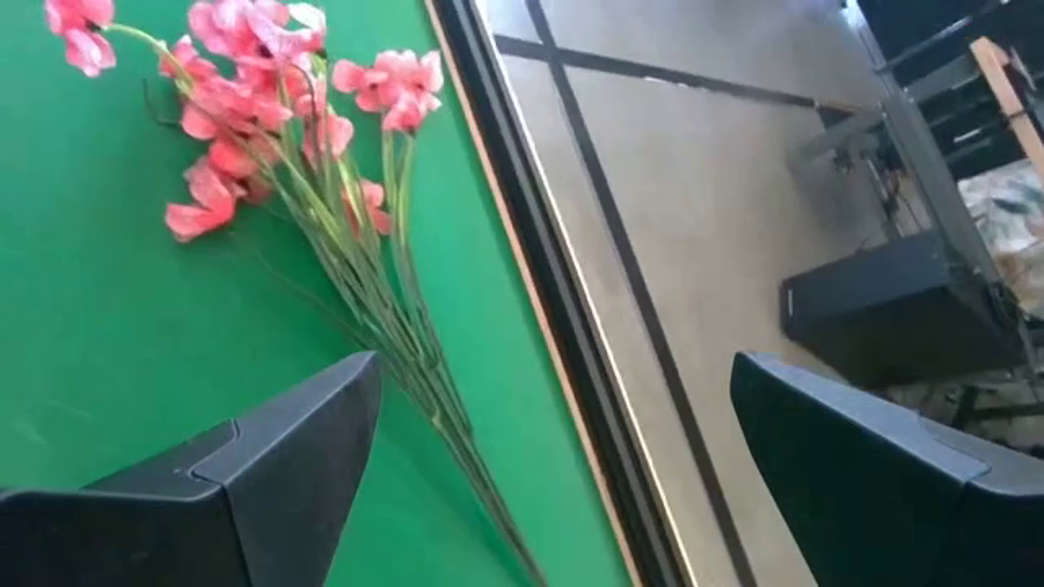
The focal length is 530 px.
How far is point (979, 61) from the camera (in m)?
1.932
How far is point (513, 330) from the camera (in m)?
0.300
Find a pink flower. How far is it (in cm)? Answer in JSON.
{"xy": [216, 193], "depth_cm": 21.6}
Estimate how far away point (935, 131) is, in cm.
215.3
